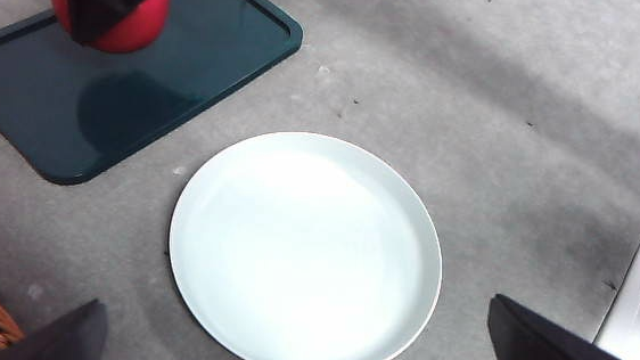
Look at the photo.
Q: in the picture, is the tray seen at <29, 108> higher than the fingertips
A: yes
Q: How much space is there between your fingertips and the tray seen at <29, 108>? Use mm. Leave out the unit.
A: 348
